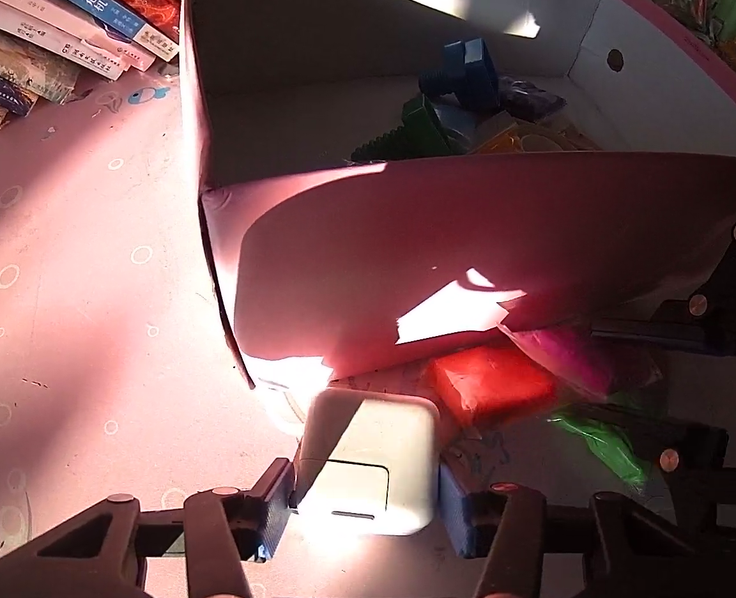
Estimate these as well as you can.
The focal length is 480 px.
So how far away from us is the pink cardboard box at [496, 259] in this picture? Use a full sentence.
The pink cardboard box at [496, 259] is at a depth of 13.9 centimeters.
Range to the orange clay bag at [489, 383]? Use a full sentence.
The camera sees the orange clay bag at [489, 383] at a depth of 17.3 centimeters.
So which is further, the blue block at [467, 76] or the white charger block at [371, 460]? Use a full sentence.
Given the blue block at [467, 76] and the white charger block at [371, 460], the farther one from the lens is the blue block.
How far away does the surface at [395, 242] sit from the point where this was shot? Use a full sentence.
Along the camera's viewing axis, the surface at [395, 242] is 11.9 centimeters out.
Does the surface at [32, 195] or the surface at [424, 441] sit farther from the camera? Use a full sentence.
For the surface at [32, 195] versus the surface at [424, 441], the deeper object is the surface at [32, 195].
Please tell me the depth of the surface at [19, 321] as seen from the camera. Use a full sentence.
From the viewpoint of this photo, the surface at [19, 321] is 18.4 centimeters away.
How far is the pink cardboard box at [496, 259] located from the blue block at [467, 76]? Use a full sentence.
The distance separating the pink cardboard box at [496, 259] and the blue block at [467, 76] is roughly 17.1 centimeters.
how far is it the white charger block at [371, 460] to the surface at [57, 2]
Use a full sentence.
A straight line from the white charger block at [371, 460] to the surface at [57, 2] would be 33.3 centimeters long.
